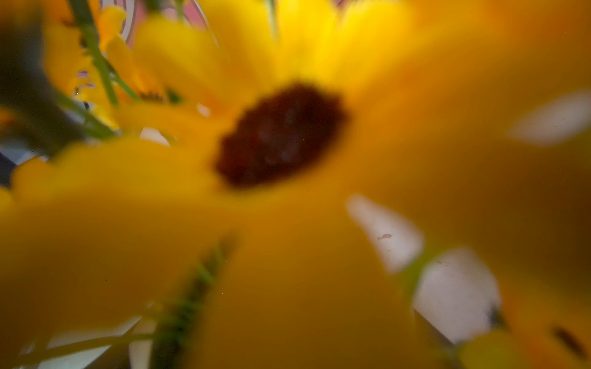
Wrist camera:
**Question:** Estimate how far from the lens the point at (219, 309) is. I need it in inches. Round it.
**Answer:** ~2in.

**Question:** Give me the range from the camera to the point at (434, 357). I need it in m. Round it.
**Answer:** ~0.06m.

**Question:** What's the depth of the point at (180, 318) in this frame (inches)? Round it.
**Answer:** ~3in.

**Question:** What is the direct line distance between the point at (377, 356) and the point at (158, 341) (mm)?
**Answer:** ~63mm.

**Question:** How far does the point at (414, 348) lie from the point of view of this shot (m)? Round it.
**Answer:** ~0.07m.

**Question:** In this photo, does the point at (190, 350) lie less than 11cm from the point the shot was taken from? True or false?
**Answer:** True.

